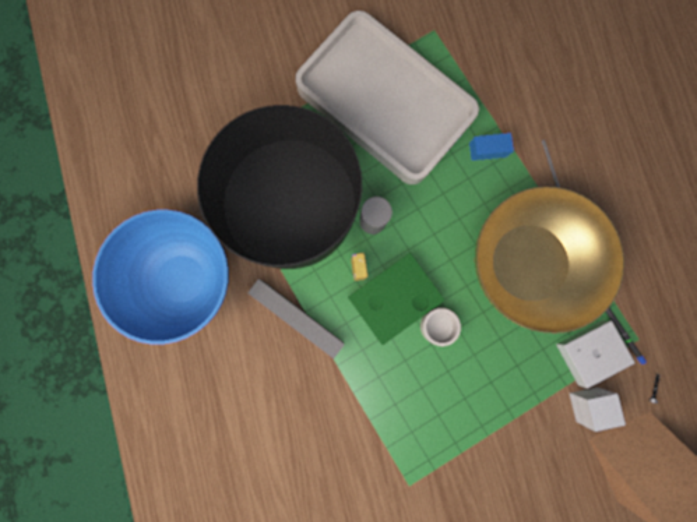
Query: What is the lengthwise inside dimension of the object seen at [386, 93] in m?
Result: 0.197
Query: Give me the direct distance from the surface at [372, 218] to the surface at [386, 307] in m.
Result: 0.110
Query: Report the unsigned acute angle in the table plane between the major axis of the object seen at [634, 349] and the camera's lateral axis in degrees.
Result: 58
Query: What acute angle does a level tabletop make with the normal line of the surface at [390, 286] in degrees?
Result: 90
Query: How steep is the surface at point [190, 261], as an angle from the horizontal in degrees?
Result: 3
